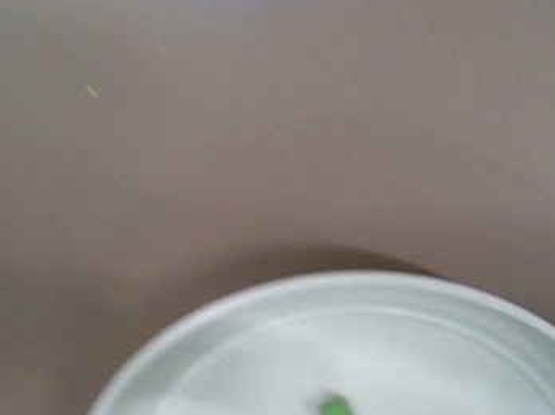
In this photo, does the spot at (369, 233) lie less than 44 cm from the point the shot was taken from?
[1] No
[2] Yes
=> 2
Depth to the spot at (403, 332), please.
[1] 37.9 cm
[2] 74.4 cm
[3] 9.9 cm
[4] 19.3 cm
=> 4
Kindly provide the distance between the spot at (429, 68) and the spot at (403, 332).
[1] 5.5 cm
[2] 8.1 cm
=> 2
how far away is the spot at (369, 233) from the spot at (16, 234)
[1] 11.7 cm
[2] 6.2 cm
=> 1
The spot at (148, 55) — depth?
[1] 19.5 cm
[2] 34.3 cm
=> 1
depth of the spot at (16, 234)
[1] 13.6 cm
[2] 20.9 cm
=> 2
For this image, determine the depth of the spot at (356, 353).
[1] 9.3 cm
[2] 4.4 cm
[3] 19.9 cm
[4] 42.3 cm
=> 3
